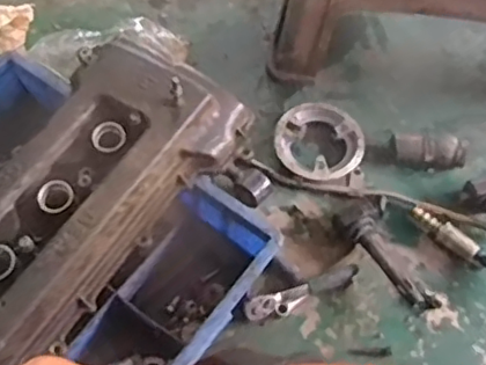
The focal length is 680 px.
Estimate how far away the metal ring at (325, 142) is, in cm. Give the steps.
Opposite edges: (272, 142), (365, 142)
True size across the line of sight ~ 13.0 cm
Size in pixels = 365 - 272 = 93 px
Depth = focal length * true size / size in pixels = 680 * 13.0 / 93 = 95.1 cm
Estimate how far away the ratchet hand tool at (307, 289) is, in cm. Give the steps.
Opposite edges: (243, 315), (356, 274)
True size across the line of sight ~ 14.6 cm
Size in pixels = sqrt((356 - 243)**2 + (315 - 274)**2) = 120 px
Depth = focal length * true size / size in pixels = 680 * 14.6 / 120 = 82.7 cm
